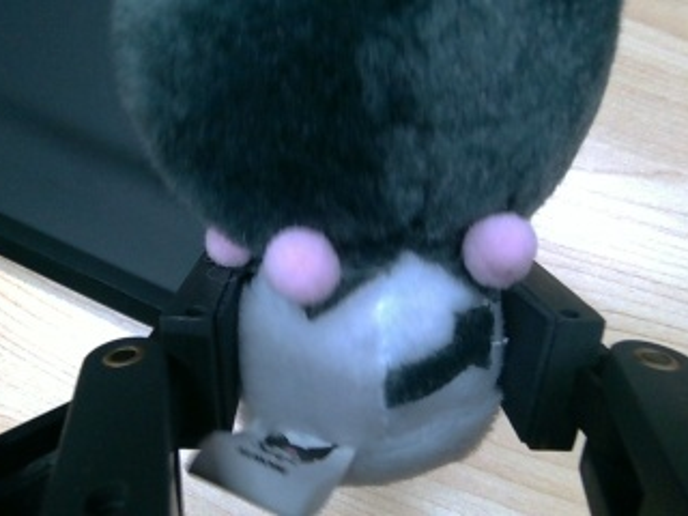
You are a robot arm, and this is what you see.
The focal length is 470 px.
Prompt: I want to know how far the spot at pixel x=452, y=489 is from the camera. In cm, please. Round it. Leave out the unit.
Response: 18

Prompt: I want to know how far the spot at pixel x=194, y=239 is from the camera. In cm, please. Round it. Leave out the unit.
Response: 20

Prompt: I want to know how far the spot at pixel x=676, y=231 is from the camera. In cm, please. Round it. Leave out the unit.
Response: 19

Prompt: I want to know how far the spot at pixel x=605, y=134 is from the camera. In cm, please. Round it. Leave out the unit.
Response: 19

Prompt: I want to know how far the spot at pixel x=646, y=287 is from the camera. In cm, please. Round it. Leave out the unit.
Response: 19

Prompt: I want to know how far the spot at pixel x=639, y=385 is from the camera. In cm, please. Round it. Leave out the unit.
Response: 6

